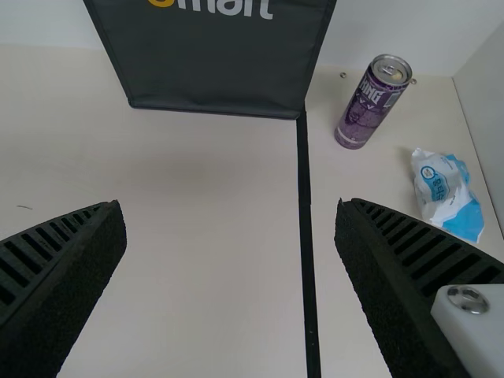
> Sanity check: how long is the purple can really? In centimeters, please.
15.4 cm
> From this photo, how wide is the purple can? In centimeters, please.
5.4 cm
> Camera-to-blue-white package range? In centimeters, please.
43.5 cm
